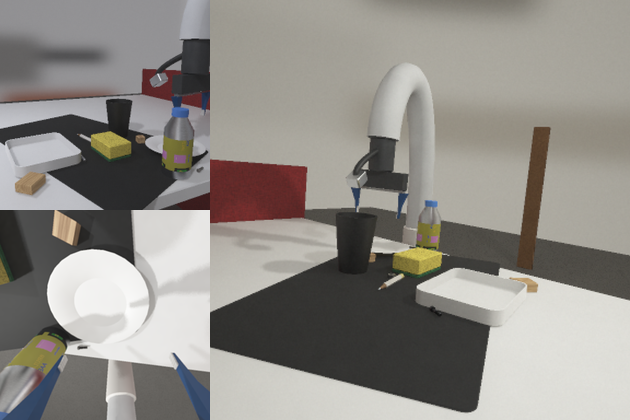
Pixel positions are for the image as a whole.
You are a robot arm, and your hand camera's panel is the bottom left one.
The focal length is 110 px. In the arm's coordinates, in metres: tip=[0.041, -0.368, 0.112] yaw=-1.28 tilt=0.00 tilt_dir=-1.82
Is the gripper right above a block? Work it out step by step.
Block: at (65, 228)
Where the gripper would land: (117, 318)
Gap right in the picture ≈ -0.049 m
Gap up in the picture ≈ 0.111 m
Picture right, in the arm's axes = (cos(yaw), sin(yaw)) = (cos(-1.28), sin(-1.28)) = (0.287, -0.958)
Picture up, in the arm's axes = (-sin(yaw), cos(yaw)) = (0.958, 0.287)
Move = gap right * picture right + gap up * picture up = -0.049 * (0.287, -0.958) + 0.111 * (0.958, 0.287) = (0.092, 0.079) m
Target = tip + move = (0.041, -0.368) + (0.092, 0.079) = (0.133, -0.289) m
Distance to move = sqrt(0.092^2 + 0.079^2) = 0.121 m
Lined up (within 0.02 m)? 0.121 >= 0.02, so no
